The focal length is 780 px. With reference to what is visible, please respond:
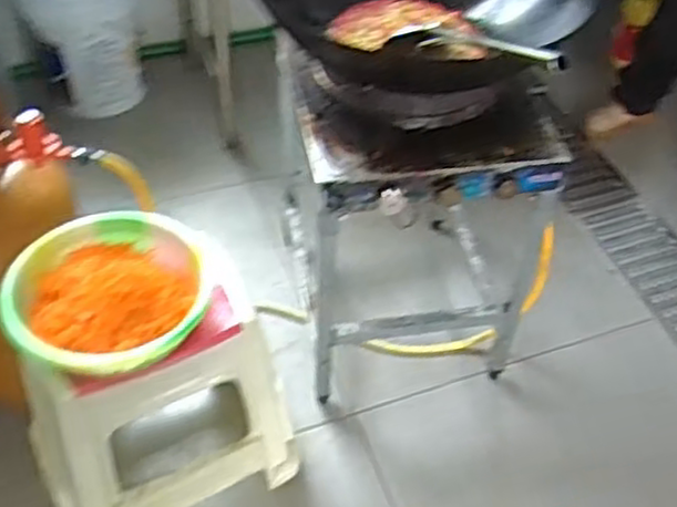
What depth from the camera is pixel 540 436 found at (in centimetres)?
176.4

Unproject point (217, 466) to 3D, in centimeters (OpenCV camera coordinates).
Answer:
(-22.8, 40.4, 149.8)

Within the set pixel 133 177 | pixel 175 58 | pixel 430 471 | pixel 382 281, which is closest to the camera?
pixel 133 177

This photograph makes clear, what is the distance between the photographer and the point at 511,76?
4.321ft

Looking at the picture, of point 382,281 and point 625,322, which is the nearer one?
point 625,322

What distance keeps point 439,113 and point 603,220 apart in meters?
1.051

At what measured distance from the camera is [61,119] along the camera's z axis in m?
2.400

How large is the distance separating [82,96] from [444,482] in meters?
1.520

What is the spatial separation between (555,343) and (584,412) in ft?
0.570

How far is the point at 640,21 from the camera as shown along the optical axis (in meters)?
2.431

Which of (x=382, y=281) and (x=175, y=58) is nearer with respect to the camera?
(x=382, y=281)

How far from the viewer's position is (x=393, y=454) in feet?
5.306

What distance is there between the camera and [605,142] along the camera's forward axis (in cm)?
265.3

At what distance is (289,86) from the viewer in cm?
161.5

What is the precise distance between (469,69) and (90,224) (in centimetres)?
68.1

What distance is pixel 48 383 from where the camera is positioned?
118.8 cm

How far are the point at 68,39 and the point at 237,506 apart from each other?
4.464ft

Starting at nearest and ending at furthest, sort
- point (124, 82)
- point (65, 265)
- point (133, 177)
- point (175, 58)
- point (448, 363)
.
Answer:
point (65, 265) < point (133, 177) < point (448, 363) < point (124, 82) < point (175, 58)

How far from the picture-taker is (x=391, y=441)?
163.3 cm

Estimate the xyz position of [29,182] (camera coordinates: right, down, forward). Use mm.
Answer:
(-535, -124, 1388)

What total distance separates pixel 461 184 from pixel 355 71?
27.8 centimetres

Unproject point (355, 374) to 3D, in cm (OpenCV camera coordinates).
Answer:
(3.8, 27.4, 176.5)

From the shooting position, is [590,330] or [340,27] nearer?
[340,27]
